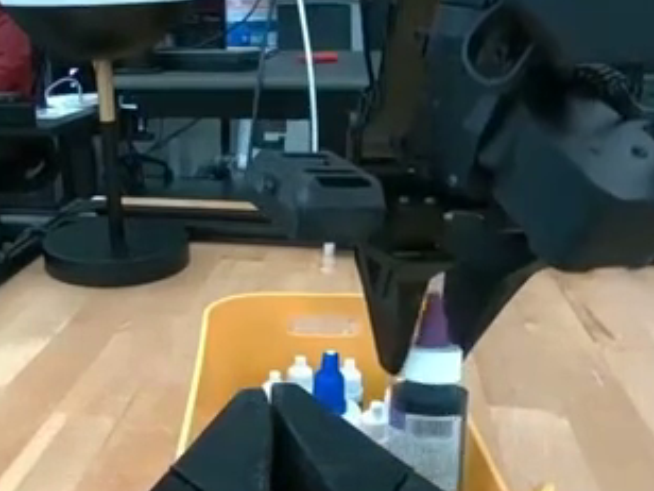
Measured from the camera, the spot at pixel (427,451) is 11.7 inches away.
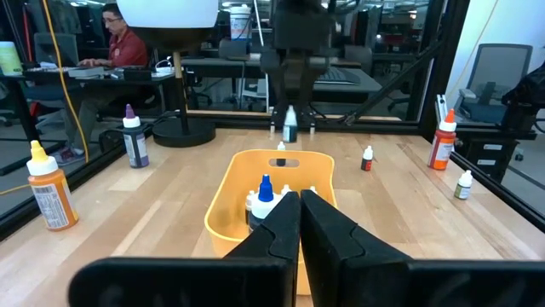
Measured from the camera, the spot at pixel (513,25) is 98.2 inches away.
